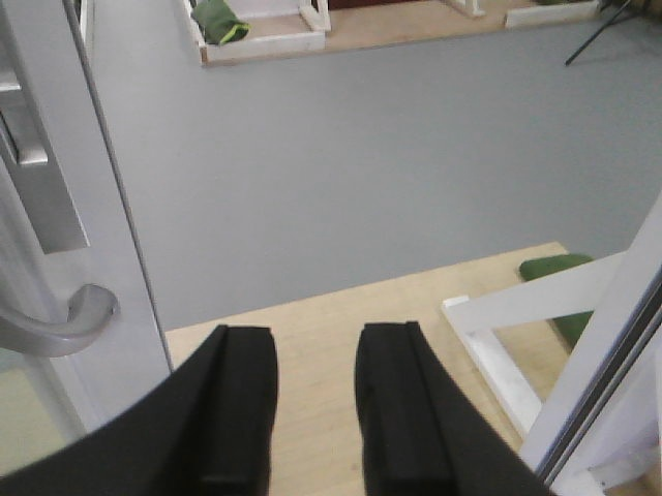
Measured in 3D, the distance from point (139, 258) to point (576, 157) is 1.91 m.
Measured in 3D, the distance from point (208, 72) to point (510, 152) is 1.42 m.
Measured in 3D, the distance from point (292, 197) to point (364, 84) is 0.91 m.
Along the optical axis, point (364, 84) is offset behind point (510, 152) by 0.42 m.
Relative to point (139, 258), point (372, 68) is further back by 2.12 m.
